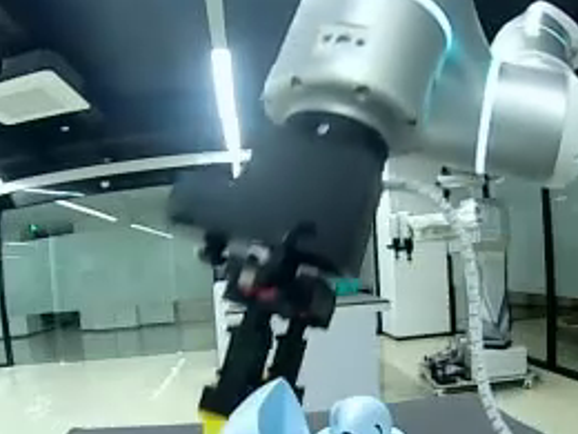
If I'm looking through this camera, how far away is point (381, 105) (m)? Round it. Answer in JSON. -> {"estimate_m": 0.2}
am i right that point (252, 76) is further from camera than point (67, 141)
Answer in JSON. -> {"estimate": false}
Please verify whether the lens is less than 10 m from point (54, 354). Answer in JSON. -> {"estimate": true}
